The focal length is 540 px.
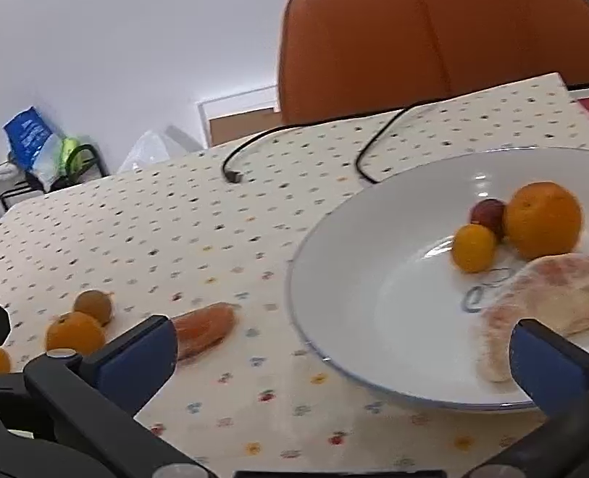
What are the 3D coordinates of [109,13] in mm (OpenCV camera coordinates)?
(-677, -789, 1740)

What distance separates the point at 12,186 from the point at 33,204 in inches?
61.17

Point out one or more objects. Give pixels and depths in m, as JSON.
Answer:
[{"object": "orange chair", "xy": [442, 27], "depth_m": 0.681}, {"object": "big peeled segment", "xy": [565, 295], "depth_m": 0.218}]

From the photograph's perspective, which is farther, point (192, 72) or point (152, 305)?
point (192, 72)

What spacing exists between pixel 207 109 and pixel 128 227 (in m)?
1.426

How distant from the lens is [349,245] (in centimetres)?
29.7

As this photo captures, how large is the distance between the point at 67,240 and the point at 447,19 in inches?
21.90

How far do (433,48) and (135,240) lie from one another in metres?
0.475

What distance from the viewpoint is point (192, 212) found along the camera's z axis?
470mm

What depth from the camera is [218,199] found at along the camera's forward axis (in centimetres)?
47.8

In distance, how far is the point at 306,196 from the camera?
0.432 m

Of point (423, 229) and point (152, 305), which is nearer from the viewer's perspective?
point (423, 229)

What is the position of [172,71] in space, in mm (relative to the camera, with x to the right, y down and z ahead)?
(-439, -582, 1814)

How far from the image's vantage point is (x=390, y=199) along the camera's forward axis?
12.59 inches

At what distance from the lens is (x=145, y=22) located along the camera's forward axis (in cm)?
173.8

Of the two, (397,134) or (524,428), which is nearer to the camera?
(524,428)

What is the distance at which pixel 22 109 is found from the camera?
1.989m

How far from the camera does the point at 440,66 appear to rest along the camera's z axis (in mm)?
690
